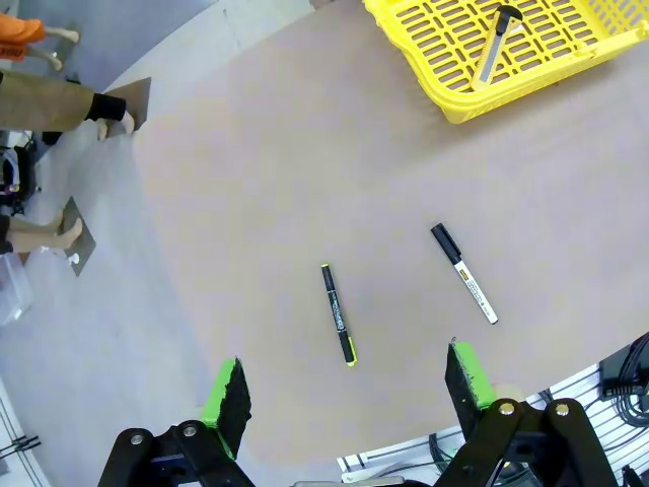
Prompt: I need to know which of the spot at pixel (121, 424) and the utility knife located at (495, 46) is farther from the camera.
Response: spot at pixel (121, 424)

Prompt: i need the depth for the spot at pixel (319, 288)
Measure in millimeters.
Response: 466

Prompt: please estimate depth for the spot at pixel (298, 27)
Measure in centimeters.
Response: 45.7

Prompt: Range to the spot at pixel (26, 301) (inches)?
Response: 78.7

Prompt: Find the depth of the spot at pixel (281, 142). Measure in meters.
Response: 0.472

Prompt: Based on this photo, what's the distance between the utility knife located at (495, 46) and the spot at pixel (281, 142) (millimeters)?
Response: 306

